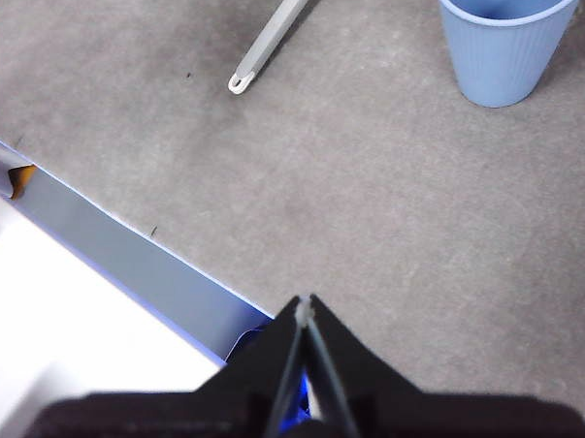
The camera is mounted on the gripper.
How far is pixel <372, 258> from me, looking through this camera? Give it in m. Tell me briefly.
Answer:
The camera's distance to pixel <372, 258> comes out to 0.316m.
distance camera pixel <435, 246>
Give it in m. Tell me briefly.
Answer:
The camera depth at pixel <435, 246> is 0.303m.
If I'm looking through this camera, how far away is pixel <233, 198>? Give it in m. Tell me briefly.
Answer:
The depth of pixel <233, 198> is 0.370m.
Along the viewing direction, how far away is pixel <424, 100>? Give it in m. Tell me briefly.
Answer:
The estimated depth of pixel <424, 100> from the camera is 0.337m.
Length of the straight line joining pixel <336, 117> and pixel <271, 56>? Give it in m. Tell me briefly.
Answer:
The 3D distance between pixel <336, 117> and pixel <271, 56> comes to 0.095m.
